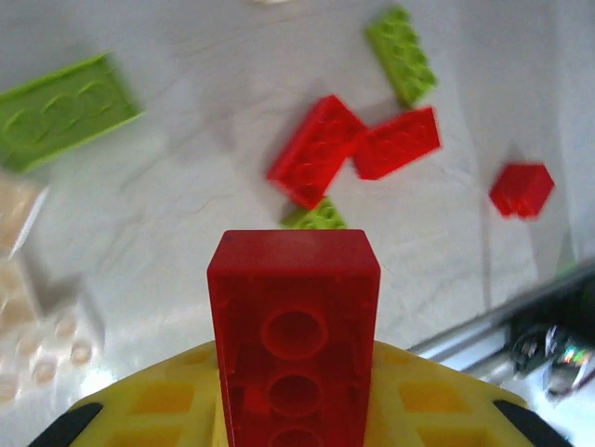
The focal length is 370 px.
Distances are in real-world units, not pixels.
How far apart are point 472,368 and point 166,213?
323 millimetres

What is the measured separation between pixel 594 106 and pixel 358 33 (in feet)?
1.042

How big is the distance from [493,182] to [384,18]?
18.0 centimetres

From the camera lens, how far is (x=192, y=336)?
0.220 m

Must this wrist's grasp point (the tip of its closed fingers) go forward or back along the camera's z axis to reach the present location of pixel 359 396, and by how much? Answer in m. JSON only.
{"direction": "back", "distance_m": 0.025}

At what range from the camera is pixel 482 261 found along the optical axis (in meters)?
0.338

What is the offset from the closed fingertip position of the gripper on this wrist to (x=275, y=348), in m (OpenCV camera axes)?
(-0.004, -0.012, -0.025)

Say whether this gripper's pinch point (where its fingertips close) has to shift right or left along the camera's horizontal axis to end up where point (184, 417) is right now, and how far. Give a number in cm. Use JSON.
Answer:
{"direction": "left", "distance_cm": 1.8}

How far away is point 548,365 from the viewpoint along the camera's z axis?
41.7cm

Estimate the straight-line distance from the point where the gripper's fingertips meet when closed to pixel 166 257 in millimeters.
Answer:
136

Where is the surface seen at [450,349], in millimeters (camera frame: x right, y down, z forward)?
(145, 114, 333)

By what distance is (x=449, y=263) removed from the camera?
317 mm

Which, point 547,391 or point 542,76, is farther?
point 547,391

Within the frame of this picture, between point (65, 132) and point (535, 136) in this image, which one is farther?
point (535, 136)

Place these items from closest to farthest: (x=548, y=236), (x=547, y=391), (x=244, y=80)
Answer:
(x=244, y=80) < (x=548, y=236) < (x=547, y=391)

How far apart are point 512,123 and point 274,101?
0.239m

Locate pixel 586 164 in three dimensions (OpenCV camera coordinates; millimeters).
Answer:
(325, -67, 399)

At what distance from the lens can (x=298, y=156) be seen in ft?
0.703

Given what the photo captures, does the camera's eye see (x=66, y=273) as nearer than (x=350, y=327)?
No

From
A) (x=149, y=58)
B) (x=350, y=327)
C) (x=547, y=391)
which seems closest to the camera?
(x=350, y=327)

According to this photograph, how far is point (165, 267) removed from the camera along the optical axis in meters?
0.207

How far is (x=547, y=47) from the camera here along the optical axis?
0.340 meters

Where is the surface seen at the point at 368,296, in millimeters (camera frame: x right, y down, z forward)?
(14, 13, 66)

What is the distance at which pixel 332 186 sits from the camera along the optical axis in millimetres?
251

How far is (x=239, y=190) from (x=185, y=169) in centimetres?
3.4

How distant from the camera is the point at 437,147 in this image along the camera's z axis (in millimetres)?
261

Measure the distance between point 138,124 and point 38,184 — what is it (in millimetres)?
56
